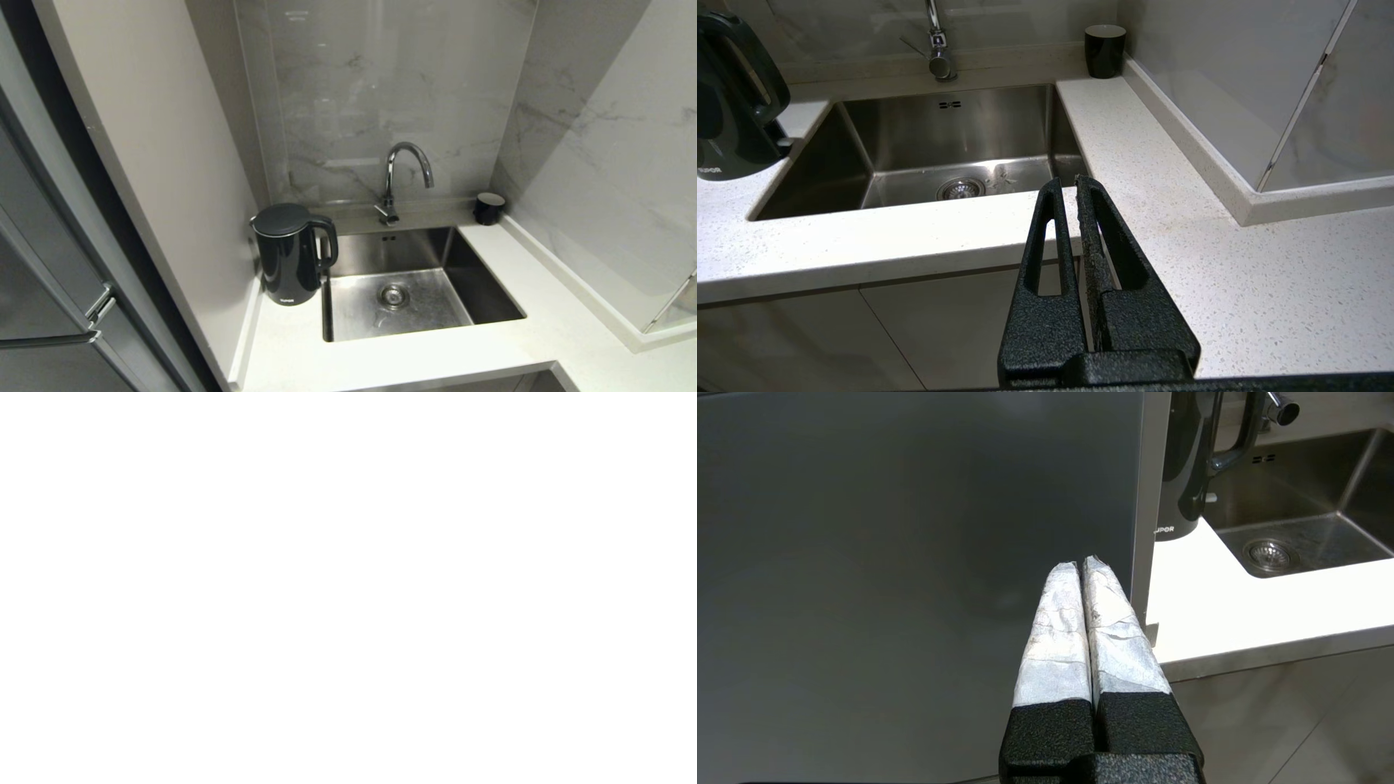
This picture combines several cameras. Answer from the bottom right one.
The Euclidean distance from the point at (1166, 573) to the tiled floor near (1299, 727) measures 15 in.
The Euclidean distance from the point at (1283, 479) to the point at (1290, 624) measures 22 in.
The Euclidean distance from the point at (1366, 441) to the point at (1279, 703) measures 25 in.
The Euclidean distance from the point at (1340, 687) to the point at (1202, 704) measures 8 in.
